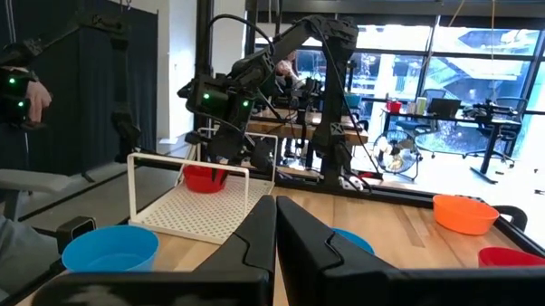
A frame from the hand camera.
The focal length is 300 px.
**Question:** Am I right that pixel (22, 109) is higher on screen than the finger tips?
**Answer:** Yes.

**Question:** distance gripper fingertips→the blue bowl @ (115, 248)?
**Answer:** Something like 0.412m.

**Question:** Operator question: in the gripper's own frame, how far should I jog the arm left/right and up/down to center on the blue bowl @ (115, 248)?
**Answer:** Go 0.219m left and 0.222m down.

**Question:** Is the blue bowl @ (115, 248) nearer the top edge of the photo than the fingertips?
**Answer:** No.

